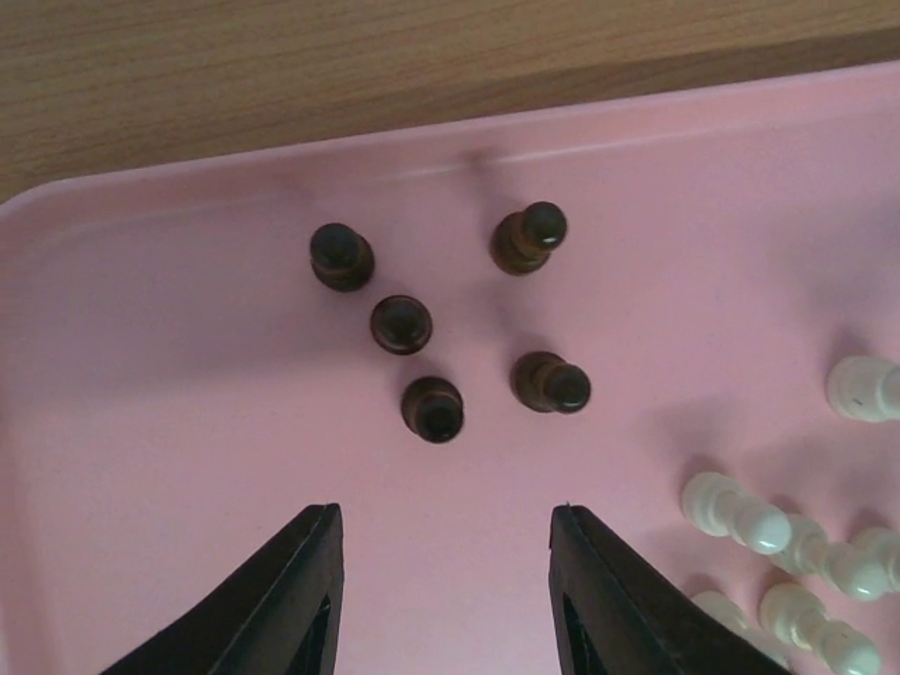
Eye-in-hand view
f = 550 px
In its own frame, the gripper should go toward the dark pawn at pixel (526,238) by 17mm right and 40mm up.
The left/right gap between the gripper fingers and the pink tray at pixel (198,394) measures 63mm left.
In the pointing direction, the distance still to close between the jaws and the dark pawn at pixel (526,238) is 48mm.
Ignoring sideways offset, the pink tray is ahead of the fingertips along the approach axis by 47mm.
